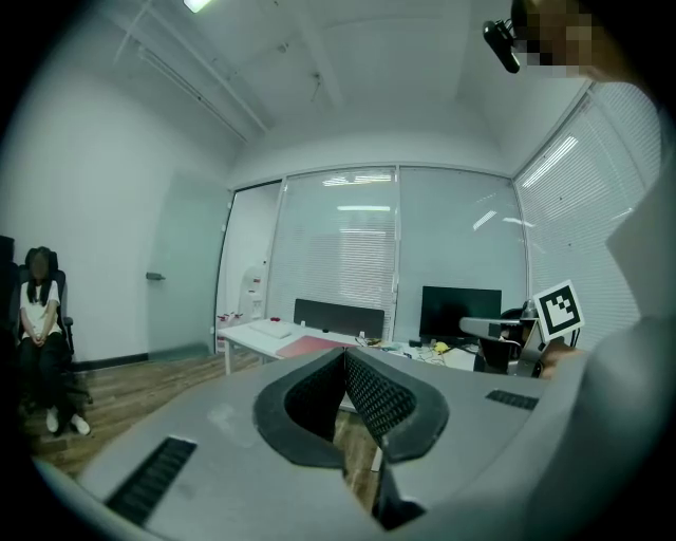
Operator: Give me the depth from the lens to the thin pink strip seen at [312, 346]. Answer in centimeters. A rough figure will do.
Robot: 97 centimeters
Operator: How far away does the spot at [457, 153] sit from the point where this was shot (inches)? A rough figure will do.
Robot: 47 inches
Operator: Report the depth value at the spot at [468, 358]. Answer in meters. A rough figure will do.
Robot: 0.78 meters
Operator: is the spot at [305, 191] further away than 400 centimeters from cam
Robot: no
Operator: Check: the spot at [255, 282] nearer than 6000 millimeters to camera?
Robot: yes
